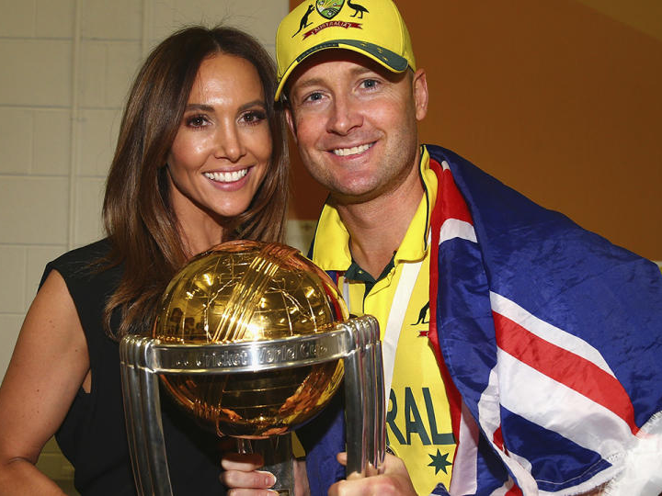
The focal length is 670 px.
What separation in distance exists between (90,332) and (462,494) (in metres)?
0.82

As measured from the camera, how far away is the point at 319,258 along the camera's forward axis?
1.73 meters

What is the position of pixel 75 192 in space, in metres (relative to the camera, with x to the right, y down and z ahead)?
(-0.99, -0.22, 2.60)

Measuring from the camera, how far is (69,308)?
1349 millimetres

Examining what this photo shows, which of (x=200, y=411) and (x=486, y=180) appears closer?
(x=200, y=411)

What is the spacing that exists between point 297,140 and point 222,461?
0.77 metres

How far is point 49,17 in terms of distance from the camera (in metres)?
2.61

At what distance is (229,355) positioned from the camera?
3.04ft

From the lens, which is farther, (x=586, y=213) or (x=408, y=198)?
(x=586, y=213)

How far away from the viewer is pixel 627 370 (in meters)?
1.22

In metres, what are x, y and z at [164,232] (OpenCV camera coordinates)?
(-0.38, -0.03, 1.54)

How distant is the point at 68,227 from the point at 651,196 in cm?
227

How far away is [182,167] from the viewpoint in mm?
1501

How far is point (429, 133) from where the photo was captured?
2.58 metres

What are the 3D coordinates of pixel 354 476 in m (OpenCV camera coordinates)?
(0.04, 0.35, 1.04)

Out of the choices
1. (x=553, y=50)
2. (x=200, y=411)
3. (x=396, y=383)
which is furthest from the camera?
(x=553, y=50)

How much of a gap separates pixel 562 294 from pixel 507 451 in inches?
12.4

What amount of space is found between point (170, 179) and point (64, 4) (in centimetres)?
141

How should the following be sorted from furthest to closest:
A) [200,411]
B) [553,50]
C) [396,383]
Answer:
[553,50] → [396,383] → [200,411]

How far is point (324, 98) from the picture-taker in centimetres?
158

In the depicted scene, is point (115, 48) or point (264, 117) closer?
point (264, 117)

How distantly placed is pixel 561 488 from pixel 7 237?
223 centimetres

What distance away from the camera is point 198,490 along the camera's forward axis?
1.36 metres
